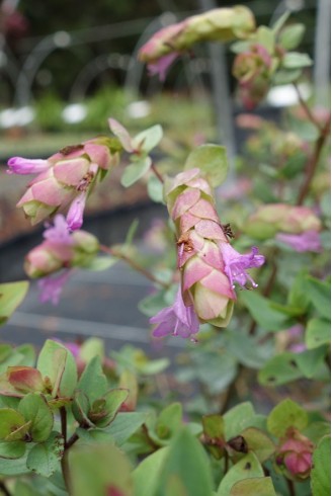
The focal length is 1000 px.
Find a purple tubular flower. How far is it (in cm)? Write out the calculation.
Pixel: (176, 320)
Edges: (151, 323), (195, 314)
Apparent size = √((195 − 151)² + (323 − 314)²) = 45 px
Physical size ≈ 1.2 cm
Depth = focal length × physical size ÷ apparent size = 1000 × 1.2 ÷ 45 = 26.7 cm
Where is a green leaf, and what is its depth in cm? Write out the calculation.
Pixel: (58, 367)
Edges: (48, 339), (69, 396)
Apparent size = √((69 − 48)² + (396 − 339)²) = 61 px
Physical size ≈ 1.8 cm
Depth = focal length × physical size ÷ apparent size = 1000 × 1.8 ÷ 61 = 29.5 cm
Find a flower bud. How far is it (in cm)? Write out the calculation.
Pixel: (64, 177)
Edges: (17, 205), (117, 143)
Apparent size = √((117 − 17)² + (205 − 143)²) = 118 px
Physical size ≈ 3.6 cm
Depth = focal length × physical size ÷ apparent size = 1000 × 3.6 ÷ 118 = 30.5 cm
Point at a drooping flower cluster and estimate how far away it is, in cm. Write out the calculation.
Pixel: (201, 259)
Edges: (195, 168), (195, 332)
Apparent size = 332 − 168 = 164 px
Physical size ≈ 4.4 cm
Depth = focal length × physical size ÷ apparent size = 1000 × 4.4 ÷ 164 = 26.8 cm
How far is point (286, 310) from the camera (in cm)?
37.1
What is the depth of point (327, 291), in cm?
33.9
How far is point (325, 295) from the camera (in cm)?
34.0
